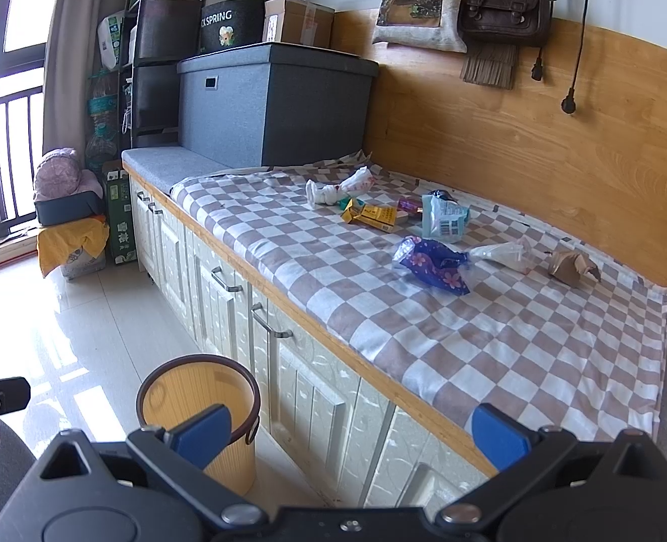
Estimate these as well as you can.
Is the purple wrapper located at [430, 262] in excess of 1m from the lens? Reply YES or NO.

NO.

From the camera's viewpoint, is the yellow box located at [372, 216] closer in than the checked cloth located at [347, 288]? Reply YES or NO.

NO.

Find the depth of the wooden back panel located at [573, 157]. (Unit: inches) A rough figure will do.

Depth: 27in.

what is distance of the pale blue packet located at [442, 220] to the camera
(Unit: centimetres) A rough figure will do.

The pale blue packet located at [442, 220] sits about 67cm away.

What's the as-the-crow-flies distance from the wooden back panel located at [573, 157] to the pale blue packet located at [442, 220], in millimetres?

Straight line: 364mm.

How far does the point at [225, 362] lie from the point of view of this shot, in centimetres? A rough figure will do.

Approximately 74cm.

